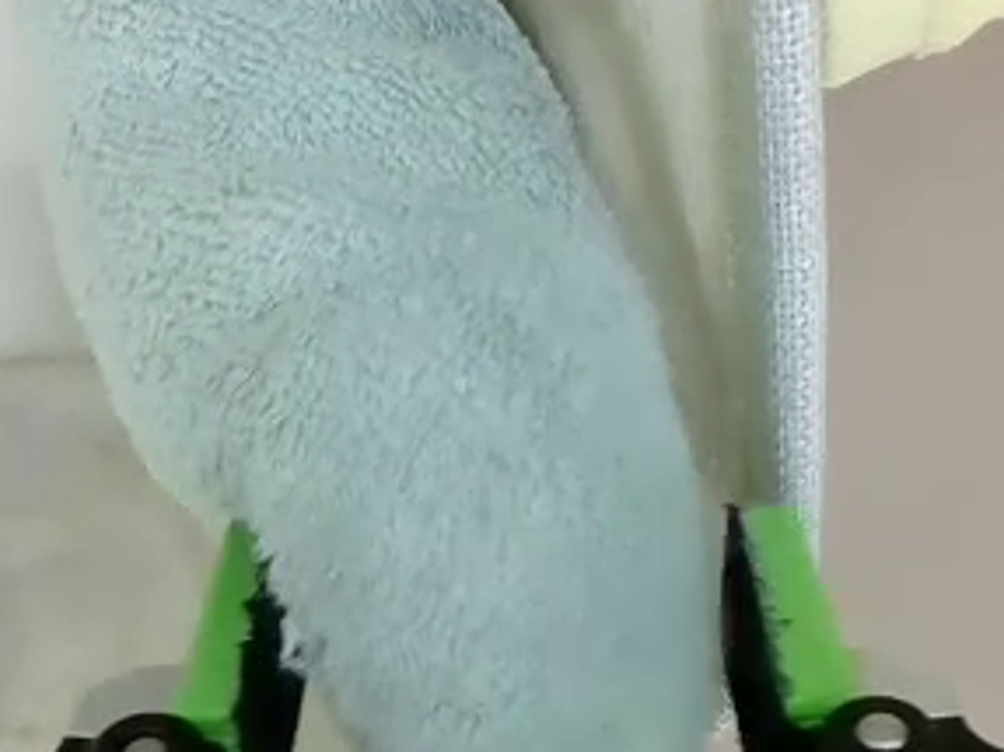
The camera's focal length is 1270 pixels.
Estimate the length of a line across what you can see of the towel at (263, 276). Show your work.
True size ≈ 6.4 cm
Endpoints: (88, 338), (583, 164)
Size in pixels = √((583 − 88)² + (338 − 164)²) = 525 px
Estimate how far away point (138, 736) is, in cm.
10.3
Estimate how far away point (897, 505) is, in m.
0.353
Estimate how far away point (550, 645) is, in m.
0.113
